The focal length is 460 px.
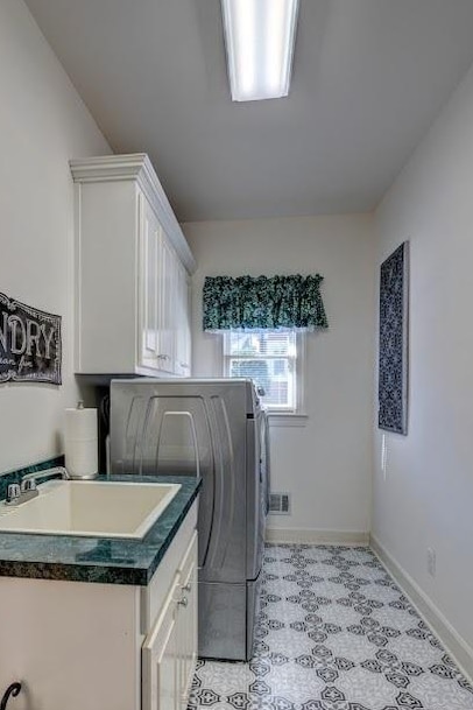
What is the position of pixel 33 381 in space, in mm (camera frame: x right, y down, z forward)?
(-808, 113, 1742)

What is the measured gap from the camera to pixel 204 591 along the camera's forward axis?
2.00 metres

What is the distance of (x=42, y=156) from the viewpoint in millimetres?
1919

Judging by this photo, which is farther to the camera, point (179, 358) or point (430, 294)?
point (179, 358)

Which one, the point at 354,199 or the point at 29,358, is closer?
the point at 29,358

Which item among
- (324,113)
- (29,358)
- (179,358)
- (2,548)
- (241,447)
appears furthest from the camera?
(179,358)

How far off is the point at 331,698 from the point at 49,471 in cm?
146

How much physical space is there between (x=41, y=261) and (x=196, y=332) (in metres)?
2.10

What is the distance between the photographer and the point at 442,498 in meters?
2.37

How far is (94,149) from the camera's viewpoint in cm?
253

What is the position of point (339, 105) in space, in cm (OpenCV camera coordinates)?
(50, -123, 253)

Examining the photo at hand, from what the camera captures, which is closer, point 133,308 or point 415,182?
point 133,308

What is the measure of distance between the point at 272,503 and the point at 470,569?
6.04 feet

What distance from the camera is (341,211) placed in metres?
3.88

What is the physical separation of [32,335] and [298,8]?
1.56 meters

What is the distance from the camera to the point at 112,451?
2125mm

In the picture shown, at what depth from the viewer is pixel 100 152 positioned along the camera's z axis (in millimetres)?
2622

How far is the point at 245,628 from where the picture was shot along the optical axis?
1981 millimetres

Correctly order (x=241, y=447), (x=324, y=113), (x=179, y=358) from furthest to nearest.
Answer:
(x=179, y=358) > (x=324, y=113) > (x=241, y=447)

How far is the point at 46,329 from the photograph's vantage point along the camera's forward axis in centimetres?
185

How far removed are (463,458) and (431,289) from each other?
0.96m

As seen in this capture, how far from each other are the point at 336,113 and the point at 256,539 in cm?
220

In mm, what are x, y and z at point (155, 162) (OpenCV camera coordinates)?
(-526, -1187, 3014)
